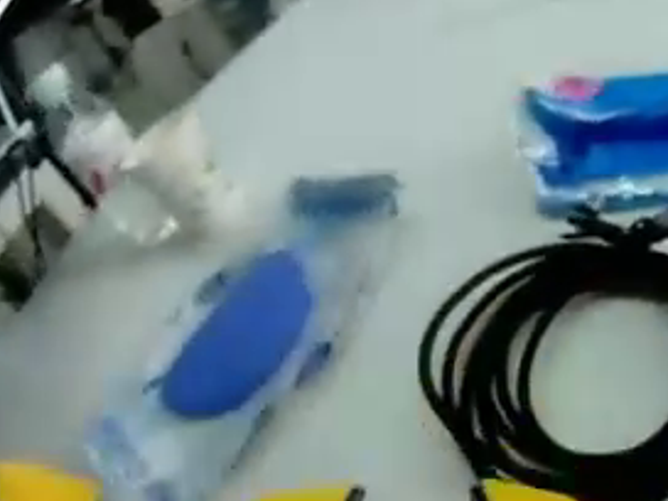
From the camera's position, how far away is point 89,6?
158.74 inches

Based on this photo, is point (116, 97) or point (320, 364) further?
point (116, 97)

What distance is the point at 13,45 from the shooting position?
164.46 inches

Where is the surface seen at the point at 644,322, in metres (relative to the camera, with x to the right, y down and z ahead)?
(0.111, 0.027, 0.162)

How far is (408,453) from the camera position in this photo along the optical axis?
179mm

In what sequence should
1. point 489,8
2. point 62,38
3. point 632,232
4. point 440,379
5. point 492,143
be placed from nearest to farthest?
1. point 632,232
2. point 440,379
3. point 492,143
4. point 489,8
5. point 62,38

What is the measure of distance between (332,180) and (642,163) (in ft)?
0.540

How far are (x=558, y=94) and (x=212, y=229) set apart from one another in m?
0.264

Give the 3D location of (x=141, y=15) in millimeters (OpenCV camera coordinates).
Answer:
(-1687, -1946, 3876)

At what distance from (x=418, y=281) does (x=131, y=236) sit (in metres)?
0.348

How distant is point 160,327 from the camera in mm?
336

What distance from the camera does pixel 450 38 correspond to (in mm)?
437

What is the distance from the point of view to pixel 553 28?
35.5cm

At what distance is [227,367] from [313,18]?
69.2 centimetres

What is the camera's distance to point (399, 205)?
291 millimetres

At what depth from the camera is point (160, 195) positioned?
36.7 centimetres

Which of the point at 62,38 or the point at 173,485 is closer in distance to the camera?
the point at 173,485

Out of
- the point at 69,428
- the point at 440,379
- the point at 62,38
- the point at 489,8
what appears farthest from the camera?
the point at 62,38

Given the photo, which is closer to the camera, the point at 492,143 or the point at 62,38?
the point at 492,143

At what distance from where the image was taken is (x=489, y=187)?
262 mm

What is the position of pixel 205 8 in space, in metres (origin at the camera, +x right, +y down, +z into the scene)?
(-0.997, -1.762, 3.470)

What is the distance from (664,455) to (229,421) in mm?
185

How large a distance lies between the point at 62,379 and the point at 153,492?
201 mm
